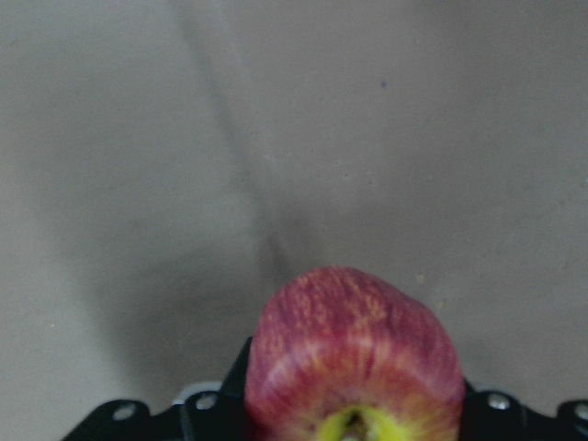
- Estimate the distance from the camera to the point at 382,220. Report lengths in inches.
= 6.3
- What's the distance to the point at 152,211 from the camera position (inches)?
= 6.5
- I need to know if the point at 443,338 is closer than 8 inches to the camera.
= Yes
- From the camera's point of view, is the point at 42,137 more than 4.4 inches away?
= Yes
- the depth at the point at 78,333 (inches)?
= 6.8
- Checking: how far is the point at 132,45 from my camera right now (inches)?
= 6.1
- What depth does the camera see the point at 82,84 at (inches)?
= 6.2
